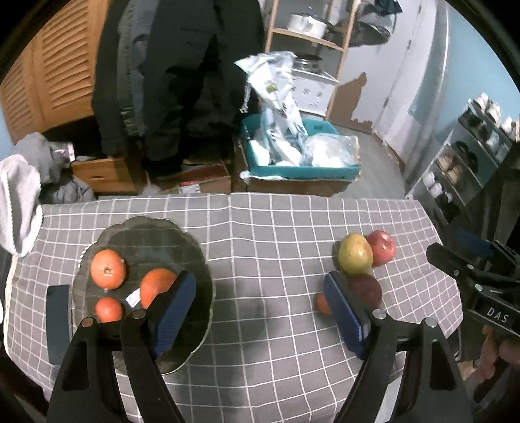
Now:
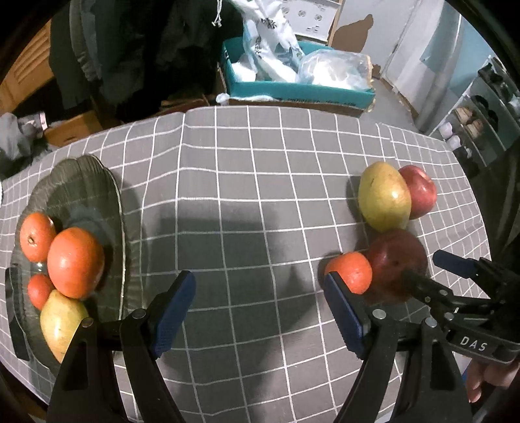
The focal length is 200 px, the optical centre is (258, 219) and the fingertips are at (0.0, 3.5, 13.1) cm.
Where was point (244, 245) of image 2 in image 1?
[272, 285]
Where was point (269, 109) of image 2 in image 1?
[284, 196]
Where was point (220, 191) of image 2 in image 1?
[257, 253]
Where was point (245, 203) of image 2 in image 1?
[271, 261]
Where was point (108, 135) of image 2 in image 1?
[168, 201]
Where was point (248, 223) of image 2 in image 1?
[273, 272]
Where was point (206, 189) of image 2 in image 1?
[248, 251]
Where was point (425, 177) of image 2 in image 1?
[386, 238]
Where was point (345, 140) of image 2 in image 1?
[333, 216]
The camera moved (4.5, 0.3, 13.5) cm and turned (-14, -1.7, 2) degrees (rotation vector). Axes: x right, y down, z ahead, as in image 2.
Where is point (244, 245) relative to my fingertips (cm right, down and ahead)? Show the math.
Match in image 1: (272, 285)
Lens distortion: small
With the camera's turn undone = (272, 285) rotated by (14, 1.7, -2) degrees = (279, 233)
Disparity in x = 279 - 244 = 35 px
Pixels from centre = 279 - 258 = 21 px
Depth = (focal length * move right - pixels from centre * move ahead) / disparity = (200 * 4.5 - 21 * 13.5) / 35 = (900 - 283.5) / 35 = 616.5 / 35 = 17.6 cm
Right of the camera = (x - centre x) * depth / focal length = (244 - 258) * 17.6 / 200 = -1.2 cm
Down from the camera = (y - centre y) * depth / focal length = (245 - 219) * 17.6 / 200 = 2.3 cm
Offset = (right, down, depth) - fingertips = (-1.2, 2.3, 17.6) - (0.0, 3.5, 13.1) = (-1.2, -1.2, 4.5) cm
Between the fingers? no
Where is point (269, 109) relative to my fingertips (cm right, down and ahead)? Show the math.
Match in image 1: (284, 196)
Lens distortion: too large to triangulate
Depth: about 23.0 cm
Right of the camera: about 1.4 cm
Down from the camera: about -14.3 cm
Offset = (right, down, depth) - fingertips = (1.4, -14.3, 23.0) - (0.0, 3.5, 13.1) = (1.4, -17.8, 9.9) cm
Between the fingers? no
